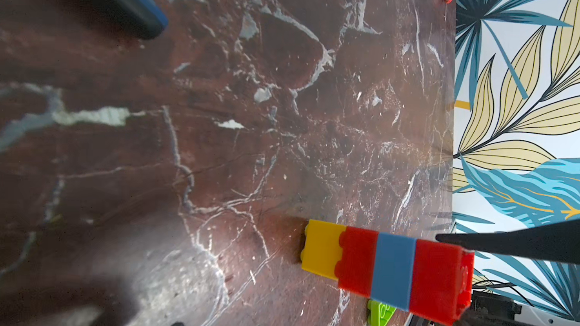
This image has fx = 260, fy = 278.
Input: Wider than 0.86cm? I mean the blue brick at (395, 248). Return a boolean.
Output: True
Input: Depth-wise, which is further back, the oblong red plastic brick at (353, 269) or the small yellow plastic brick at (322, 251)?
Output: small yellow plastic brick
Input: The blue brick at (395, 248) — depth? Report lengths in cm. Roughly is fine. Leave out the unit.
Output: 13
